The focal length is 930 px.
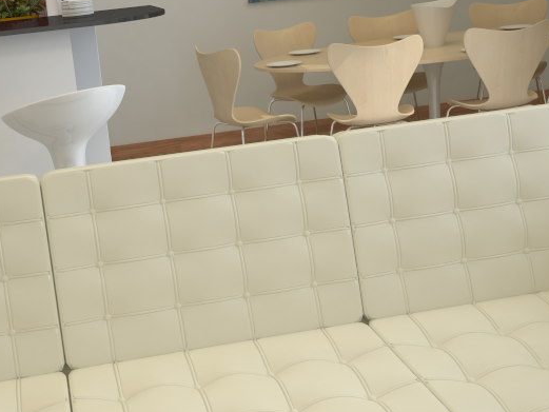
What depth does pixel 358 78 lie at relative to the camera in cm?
497

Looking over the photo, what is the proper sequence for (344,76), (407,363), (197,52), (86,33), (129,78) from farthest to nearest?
(129,78) → (197,52) → (344,76) → (86,33) → (407,363)

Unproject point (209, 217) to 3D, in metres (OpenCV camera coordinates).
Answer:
(-0.17, 0.03, 2.39)

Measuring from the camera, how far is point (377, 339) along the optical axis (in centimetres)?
236

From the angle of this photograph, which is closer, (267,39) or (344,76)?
(344,76)

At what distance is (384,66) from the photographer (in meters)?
4.96

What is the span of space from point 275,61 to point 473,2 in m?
2.25

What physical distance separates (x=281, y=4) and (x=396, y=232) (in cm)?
471

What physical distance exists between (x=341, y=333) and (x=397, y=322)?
0.15 metres

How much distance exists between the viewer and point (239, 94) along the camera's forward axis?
7027 millimetres

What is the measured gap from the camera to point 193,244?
7.82 ft

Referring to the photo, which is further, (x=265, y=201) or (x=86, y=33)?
(x=86, y=33)

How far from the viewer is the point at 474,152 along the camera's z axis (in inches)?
101

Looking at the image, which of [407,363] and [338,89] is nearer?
[407,363]

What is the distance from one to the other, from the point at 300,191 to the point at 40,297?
0.72 meters

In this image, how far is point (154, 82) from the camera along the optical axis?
684cm

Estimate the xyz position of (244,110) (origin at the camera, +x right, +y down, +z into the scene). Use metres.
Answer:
(-0.18, -0.59, 5.72)

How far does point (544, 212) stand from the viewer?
261 centimetres

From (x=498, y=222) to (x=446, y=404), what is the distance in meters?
0.70

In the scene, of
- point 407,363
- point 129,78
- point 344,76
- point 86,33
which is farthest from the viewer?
point 129,78

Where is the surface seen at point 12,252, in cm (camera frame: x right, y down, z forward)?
(-65, 12, 227)

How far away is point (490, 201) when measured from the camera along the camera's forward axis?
257cm

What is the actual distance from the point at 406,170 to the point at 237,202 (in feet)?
1.53
